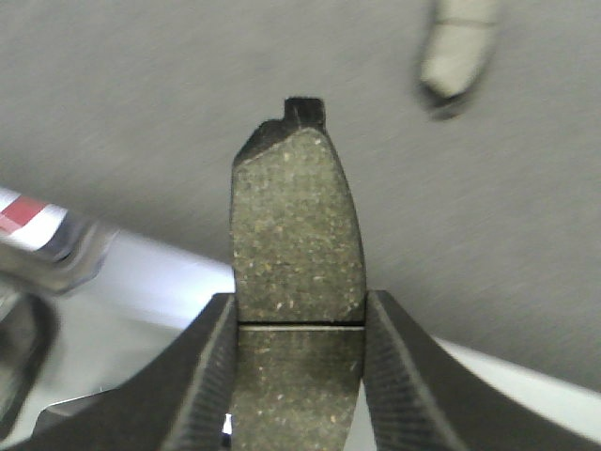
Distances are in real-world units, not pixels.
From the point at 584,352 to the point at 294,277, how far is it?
8.49 inches

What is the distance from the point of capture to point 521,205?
0.277 meters

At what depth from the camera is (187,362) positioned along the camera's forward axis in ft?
0.276

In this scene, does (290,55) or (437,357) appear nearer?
(437,357)

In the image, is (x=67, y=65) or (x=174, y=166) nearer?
(x=174, y=166)

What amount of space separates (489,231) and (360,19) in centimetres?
16.9

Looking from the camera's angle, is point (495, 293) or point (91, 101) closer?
point (495, 293)

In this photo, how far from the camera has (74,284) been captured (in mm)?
1031

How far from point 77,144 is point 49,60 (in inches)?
2.94

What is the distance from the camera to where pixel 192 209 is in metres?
0.301

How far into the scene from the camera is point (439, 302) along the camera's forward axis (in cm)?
26.6

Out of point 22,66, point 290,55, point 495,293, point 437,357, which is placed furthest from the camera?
point 22,66

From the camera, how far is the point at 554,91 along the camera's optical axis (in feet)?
0.973

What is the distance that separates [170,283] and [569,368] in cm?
80.7

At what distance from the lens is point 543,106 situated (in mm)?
294

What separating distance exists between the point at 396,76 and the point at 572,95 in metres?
0.109

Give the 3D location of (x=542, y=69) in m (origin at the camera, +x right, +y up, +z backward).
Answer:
(0.155, 0.091, -0.302)

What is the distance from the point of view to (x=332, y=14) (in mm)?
328

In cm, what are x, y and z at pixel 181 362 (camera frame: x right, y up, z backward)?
(-2.1, -2.7, -8.4)

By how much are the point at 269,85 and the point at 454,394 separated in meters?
0.274

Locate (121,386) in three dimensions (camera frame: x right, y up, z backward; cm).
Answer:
(-2.9, -2.8, -7.6)

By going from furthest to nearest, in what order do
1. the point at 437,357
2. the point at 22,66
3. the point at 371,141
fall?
the point at 22,66 → the point at 371,141 → the point at 437,357

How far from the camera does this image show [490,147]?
28.9 centimetres
